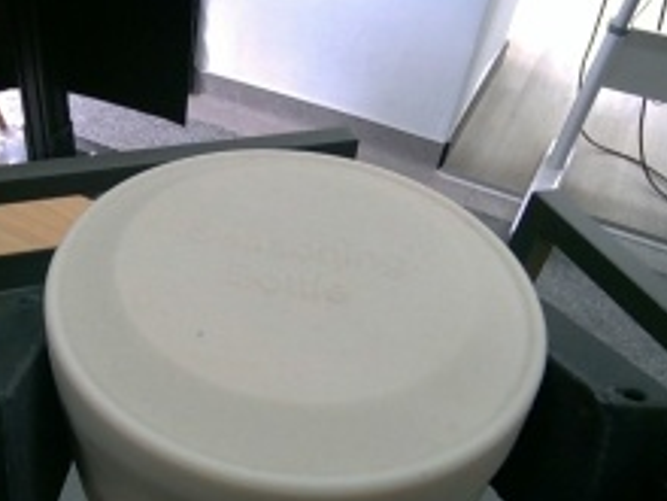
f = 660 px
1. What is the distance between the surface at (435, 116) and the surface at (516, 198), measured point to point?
0.31 m
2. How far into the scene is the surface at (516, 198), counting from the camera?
1.89 m
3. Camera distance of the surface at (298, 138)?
0.29 m
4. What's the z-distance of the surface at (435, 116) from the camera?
1.92 m
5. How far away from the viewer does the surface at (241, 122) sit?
1.97 m
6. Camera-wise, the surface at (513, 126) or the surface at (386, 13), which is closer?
The surface at (386, 13)
